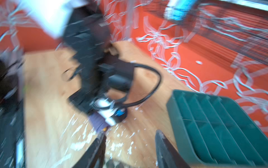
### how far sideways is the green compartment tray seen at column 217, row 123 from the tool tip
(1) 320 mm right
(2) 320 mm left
1

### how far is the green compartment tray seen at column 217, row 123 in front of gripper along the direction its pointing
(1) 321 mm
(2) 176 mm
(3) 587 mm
2

